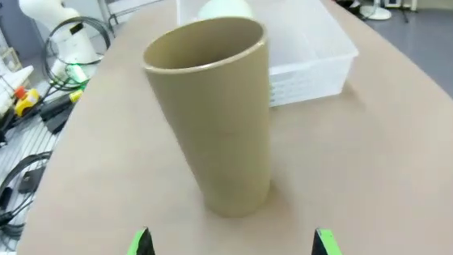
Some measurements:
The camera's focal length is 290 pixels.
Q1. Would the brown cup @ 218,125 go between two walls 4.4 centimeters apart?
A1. Nope

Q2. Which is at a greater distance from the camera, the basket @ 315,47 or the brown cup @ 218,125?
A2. basket

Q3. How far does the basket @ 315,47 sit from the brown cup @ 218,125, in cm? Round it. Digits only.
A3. 32

